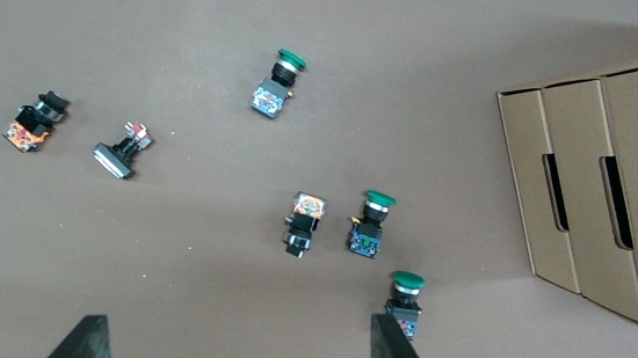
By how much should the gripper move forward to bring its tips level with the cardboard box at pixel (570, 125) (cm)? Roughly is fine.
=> approximately 29 centimeters
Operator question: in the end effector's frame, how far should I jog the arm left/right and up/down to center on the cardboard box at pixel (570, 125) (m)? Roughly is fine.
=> 0.31 meters right, 0.07 meters up
